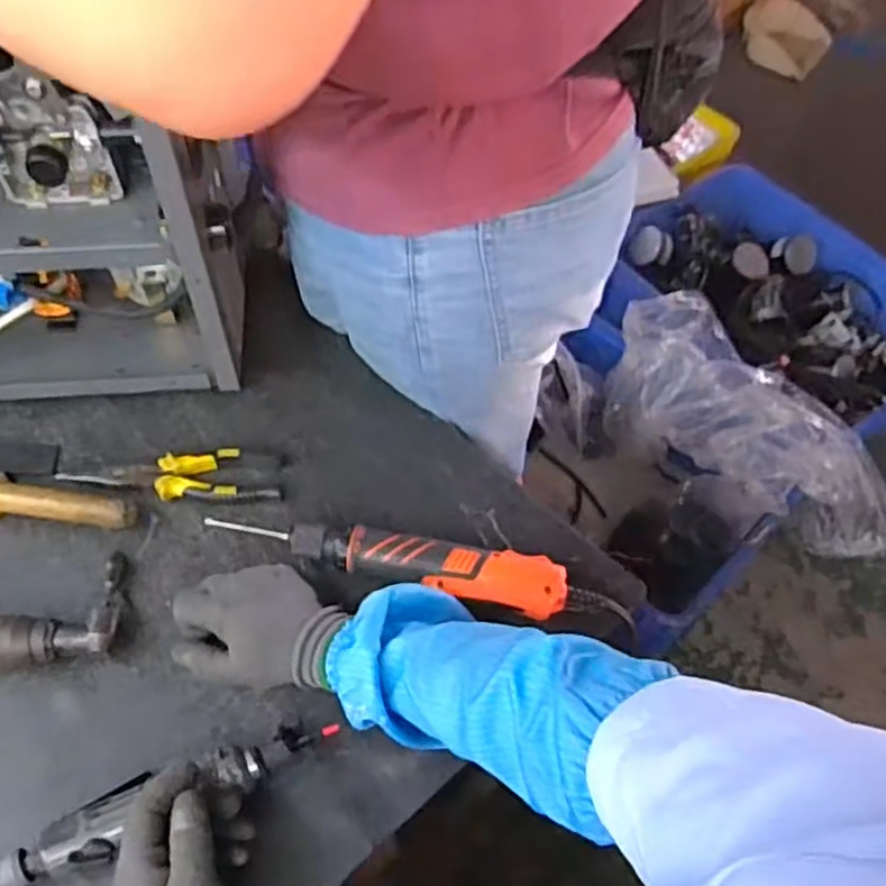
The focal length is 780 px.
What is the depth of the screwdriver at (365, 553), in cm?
65.0
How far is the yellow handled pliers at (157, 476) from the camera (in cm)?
70.5
